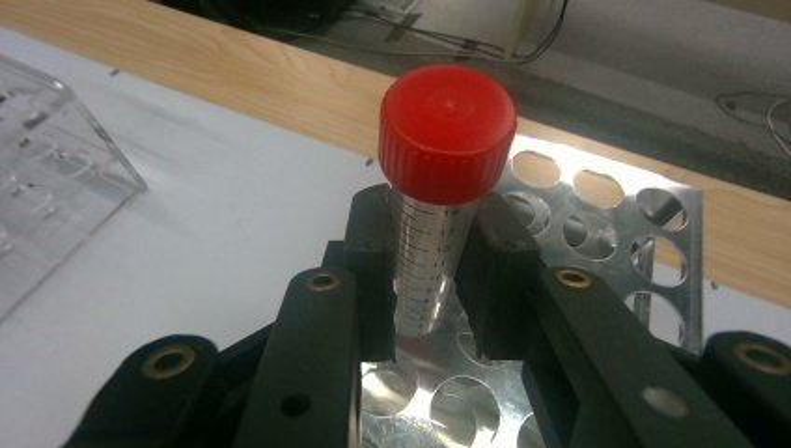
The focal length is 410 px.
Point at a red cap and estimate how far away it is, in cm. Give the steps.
Pixel: (448, 112)
Edge pixels: (381, 131), (512, 139)
Span in the image = √((512 - 381)² + (139 - 131)²) = 131 px
Physical span ≈ 1.9 cm
Depth = focal length · physical span / span in the image = 410 · 1.9 / 131 = 5.9 cm
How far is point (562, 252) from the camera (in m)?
0.14
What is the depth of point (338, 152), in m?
0.25
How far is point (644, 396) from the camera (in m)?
0.05
